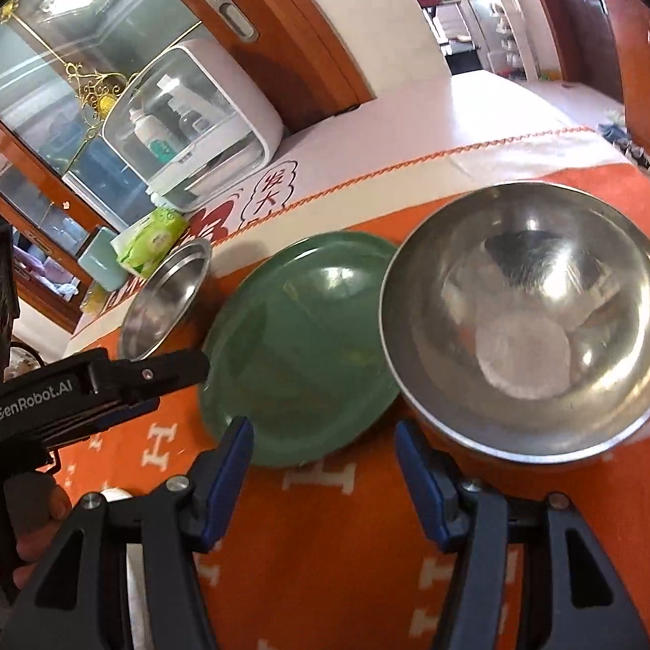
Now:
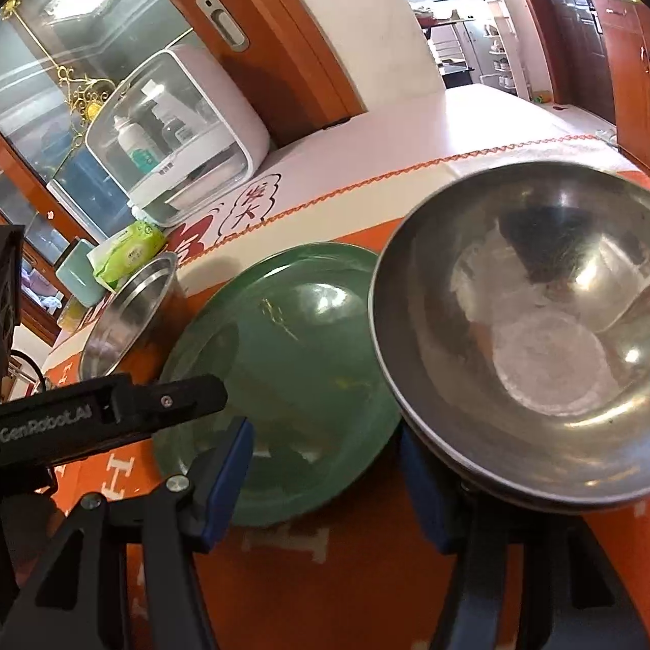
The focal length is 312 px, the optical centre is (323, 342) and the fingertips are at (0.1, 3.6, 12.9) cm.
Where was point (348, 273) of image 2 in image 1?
[360, 257]
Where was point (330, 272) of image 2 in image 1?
[344, 256]
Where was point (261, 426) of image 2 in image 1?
[286, 390]
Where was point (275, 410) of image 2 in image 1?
[297, 376]
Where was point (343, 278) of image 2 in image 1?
[355, 262]
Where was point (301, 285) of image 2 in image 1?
[319, 268]
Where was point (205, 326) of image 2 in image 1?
[237, 305]
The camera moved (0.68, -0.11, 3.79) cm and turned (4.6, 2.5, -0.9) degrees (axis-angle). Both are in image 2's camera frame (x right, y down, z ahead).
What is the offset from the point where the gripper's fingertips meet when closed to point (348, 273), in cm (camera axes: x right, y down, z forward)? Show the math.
Match in image 1: (360, 257)
Lens distortion: small
With the camera's turn undone = (360, 257) rotated by (-4.6, -2.5, 0.9) degrees = (347, 284)
Disparity in y = 284 - 273 = 11 px
Pixels from centre = 284 - 342 = -58 px
Depth = (focal length · move down - pixels from centre · move ahead) / disparity = (312 · (-0.11) - (-58) · 3.79) / 11 = (-34.32 - (-219.82)) / 11 = 185.5 / 11 = 16.9 cm
Right of the camera = (x - centre x) · depth / focal length = (348 - 323) · 16.9 / 312 = 1.4 cm
Down from the camera = (y - centre y) · depth / focal length = (273 - 342) · 16.9 / 312 = -3.7 cm
Offset = (right, down, depth) - fingertips = (1.4, -3.7, 16.9) - (0.1, 3.6, 12.9) = (1.3, -7.3, 4.0) cm
Between the fingers? no
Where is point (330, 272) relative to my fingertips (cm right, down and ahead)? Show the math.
Match in image 1: (344, 256)
Lens distortion: too large to triangulate
Depth ≈ 18.8 cm
Right of the camera = (x - centre x) · depth / focal length = (330 - 323) · 18.8 / 312 = 0.4 cm
Down from the camera = (y - centre y) · depth / focal length = (272 - 342) · 18.8 / 312 = -4.2 cm
Offset = (right, down, depth) - fingertips = (0.4, -4.2, 18.8) - (0.1, 3.6, 12.9) = (0.3, -7.8, 5.9) cm
Between the fingers? no
